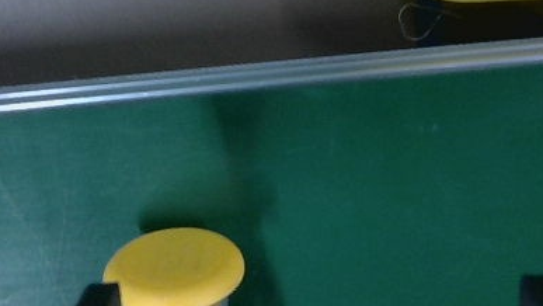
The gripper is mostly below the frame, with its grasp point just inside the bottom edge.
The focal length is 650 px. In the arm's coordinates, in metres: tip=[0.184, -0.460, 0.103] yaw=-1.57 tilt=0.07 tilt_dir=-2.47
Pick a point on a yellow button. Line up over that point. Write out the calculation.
Yellow button: at (174, 273)
Spot straight below the gripper: (301, 225)
Offset right in the image ≈ -0.038 m
Offset up in the image ≈ -0.009 m
Image right, in the arm's axes = (cos(yaw), sin(yaw)) = (cos(-1.57), sin(-1.57)) = (0.001, -1.000)
Image up, in the arm's axes = (-sin(yaw), cos(yaw)) = (1.000, 0.001)
Move = offset right * image right + offset up * image up = -0.038 * (0.001, -1.000) + (-0.009) * (1.000, 0.001) = (-0.009, 0.038) m
Goal = tip + move = (0.184, -0.460) + (-0.009, 0.038) = (0.175, -0.422) m
Length of the move = sqrt((-0.009)^2 + 0.038^2) = 0.039 m
Already lined up (within 0.02 m)? 0.039 >= 0.02, so no
